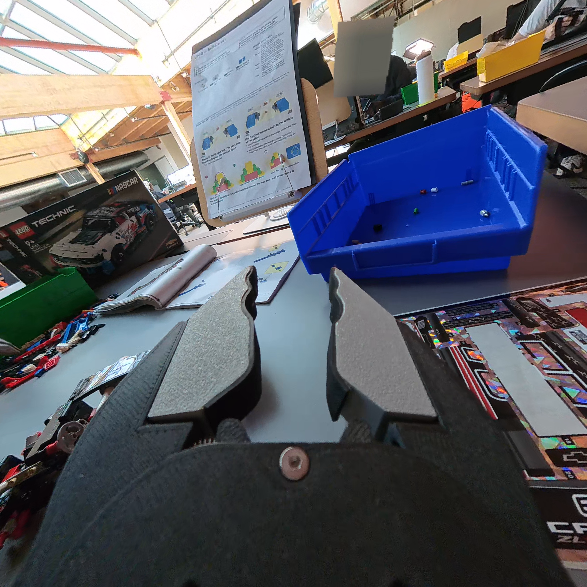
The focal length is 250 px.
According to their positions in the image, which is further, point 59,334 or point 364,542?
point 59,334

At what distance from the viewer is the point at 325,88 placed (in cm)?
138.8

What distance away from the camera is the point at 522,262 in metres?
0.23

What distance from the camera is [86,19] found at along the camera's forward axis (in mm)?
4663

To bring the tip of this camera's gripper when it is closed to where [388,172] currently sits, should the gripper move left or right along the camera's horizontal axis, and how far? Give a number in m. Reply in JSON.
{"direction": "right", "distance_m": 0.174}

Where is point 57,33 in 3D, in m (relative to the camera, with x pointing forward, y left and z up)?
(4.556, 4.363, 4.804)

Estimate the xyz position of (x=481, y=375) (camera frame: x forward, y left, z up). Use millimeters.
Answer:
(163, -125, -54)

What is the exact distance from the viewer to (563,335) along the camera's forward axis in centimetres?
16.4

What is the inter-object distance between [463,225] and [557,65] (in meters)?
1.53

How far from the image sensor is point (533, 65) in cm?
106.0

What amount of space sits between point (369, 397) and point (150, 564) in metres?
0.05

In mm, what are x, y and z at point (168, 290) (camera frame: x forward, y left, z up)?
(476, 241, 6)

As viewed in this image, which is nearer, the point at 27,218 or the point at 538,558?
the point at 538,558

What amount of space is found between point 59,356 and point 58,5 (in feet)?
24.00

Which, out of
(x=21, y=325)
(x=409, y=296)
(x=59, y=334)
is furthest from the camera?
(x=21, y=325)

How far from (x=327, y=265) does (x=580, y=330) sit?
204 mm

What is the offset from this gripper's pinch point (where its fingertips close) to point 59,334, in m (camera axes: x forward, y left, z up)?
(0.383, 0.509, -0.104)

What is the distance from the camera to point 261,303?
1.138 feet

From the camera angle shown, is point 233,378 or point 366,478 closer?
point 366,478

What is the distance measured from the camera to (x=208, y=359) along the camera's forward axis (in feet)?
0.25

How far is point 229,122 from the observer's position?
1.868ft

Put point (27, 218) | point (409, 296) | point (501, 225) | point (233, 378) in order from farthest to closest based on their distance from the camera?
point (27, 218) → point (409, 296) → point (501, 225) → point (233, 378)

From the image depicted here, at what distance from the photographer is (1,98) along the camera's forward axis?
3928 millimetres

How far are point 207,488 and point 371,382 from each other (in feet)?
0.15

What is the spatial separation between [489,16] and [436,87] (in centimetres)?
456.3

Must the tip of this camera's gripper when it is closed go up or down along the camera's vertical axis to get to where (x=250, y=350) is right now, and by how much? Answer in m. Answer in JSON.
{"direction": "down", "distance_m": 0.033}

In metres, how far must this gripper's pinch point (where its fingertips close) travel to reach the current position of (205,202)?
0.57
